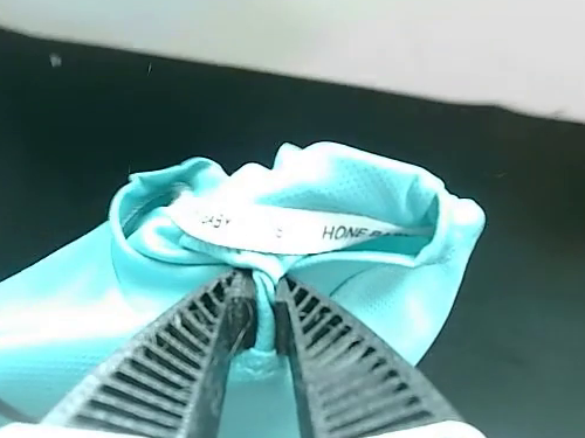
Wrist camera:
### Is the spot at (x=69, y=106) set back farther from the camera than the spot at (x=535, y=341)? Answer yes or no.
yes

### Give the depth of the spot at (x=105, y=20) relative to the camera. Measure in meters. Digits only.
0.407

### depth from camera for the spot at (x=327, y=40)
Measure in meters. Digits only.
0.394

